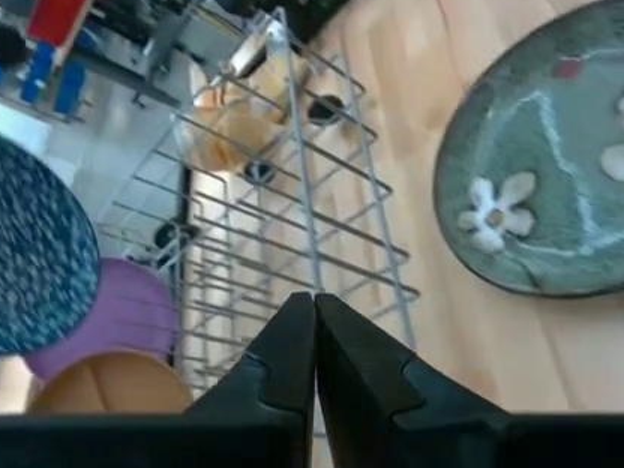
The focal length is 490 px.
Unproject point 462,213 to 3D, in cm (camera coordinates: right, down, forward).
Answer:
(11.7, -1.6, 39.4)

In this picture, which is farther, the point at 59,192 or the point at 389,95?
the point at 389,95

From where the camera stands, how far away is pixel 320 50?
0.68m

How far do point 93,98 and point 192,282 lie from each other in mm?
4964

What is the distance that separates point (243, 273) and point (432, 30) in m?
0.37

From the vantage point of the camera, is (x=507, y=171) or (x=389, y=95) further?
(x=389, y=95)

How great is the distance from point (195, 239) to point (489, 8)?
530 mm

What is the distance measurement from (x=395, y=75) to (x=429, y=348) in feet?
0.98

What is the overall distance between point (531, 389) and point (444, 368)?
68mm

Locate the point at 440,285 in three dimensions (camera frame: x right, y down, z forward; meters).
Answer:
(0.105, 0.043, 0.413)

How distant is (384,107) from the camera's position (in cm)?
53.7

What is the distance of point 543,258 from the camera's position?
33.6cm

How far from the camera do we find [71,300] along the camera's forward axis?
16.64 inches

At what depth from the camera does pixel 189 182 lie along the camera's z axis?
90.0 centimetres

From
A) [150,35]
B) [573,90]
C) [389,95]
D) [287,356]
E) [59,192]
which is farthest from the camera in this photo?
[150,35]

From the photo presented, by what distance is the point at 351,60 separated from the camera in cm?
61.1

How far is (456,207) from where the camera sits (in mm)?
398

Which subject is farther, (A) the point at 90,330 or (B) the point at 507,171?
(A) the point at 90,330

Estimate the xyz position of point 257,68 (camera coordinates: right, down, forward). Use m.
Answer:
(-0.092, -0.273, 0.793)

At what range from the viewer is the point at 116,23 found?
3381 millimetres

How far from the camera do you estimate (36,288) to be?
409mm

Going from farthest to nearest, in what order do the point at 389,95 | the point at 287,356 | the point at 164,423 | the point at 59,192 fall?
the point at 389,95 > the point at 59,192 > the point at 287,356 > the point at 164,423

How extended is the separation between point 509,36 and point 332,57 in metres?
0.27
